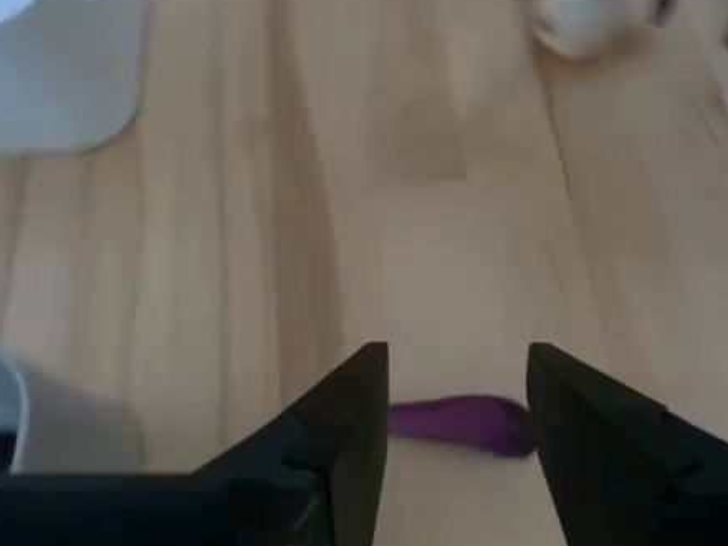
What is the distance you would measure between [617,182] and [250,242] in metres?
0.174

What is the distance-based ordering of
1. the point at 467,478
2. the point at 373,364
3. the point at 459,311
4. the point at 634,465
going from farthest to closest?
the point at 459,311 → the point at 467,478 → the point at 373,364 → the point at 634,465

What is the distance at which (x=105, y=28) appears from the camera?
248 mm

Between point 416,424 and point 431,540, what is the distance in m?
0.043

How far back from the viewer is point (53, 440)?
0.540ft

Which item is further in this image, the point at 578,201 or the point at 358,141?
the point at 358,141

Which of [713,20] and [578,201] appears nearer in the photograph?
[578,201]

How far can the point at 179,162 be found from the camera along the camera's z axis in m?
0.268

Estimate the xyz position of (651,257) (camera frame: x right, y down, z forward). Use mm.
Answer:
(129, -7, 229)

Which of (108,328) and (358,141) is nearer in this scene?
(108,328)

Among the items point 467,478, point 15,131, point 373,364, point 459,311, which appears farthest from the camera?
point 15,131

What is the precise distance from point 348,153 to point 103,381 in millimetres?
147

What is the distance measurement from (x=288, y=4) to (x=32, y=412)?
9.46 inches

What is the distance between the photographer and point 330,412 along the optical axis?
7.5 centimetres

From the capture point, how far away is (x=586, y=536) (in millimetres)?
77

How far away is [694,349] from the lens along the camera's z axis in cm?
21.3

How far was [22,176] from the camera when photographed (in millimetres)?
272

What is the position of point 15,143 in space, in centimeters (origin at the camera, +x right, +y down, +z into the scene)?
(-15.9, -6.0, 26.3)

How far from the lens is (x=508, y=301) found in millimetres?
228

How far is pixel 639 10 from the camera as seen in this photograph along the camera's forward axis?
280 millimetres

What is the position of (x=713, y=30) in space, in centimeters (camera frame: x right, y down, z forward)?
(18.9, -13.2, 27.2)

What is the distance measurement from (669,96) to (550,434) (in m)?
0.240
